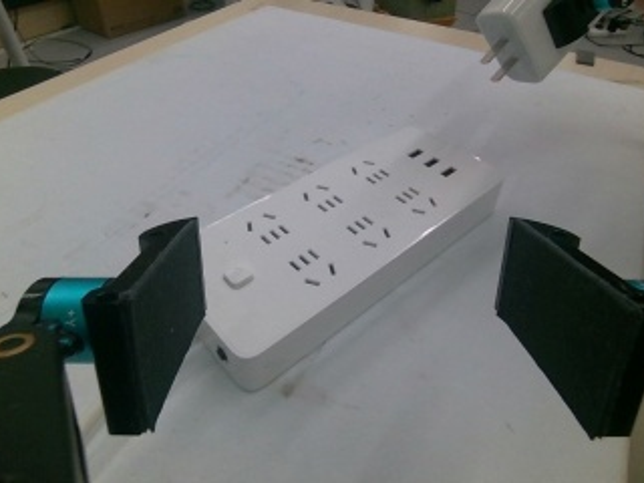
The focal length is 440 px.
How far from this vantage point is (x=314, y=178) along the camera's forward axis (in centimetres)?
28.3

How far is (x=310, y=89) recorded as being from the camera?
440mm

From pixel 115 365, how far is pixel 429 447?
162mm

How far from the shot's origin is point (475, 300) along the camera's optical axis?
253 mm

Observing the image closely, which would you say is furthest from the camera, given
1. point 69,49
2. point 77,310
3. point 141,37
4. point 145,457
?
point 141,37

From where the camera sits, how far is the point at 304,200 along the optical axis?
0.266m

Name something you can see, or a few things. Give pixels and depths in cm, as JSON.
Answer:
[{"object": "power strip", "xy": [349, 234], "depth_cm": 24.6}, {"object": "charger", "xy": [522, 37], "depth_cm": 22.1}]

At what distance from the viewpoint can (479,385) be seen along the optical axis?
21.4 centimetres

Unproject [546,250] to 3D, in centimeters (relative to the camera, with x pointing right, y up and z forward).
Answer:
(4.6, -0.2, 9.1)

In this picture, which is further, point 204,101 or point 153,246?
point 204,101

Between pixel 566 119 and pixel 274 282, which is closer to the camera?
pixel 274 282

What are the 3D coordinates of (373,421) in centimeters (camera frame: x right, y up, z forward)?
(2.3, -8.2, 20.0)

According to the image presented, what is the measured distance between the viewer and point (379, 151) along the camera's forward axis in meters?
0.306

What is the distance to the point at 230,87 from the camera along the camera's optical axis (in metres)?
0.438

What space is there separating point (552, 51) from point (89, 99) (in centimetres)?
39.4

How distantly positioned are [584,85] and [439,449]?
438mm

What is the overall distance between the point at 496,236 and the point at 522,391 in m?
0.111

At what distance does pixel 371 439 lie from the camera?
0.636ft
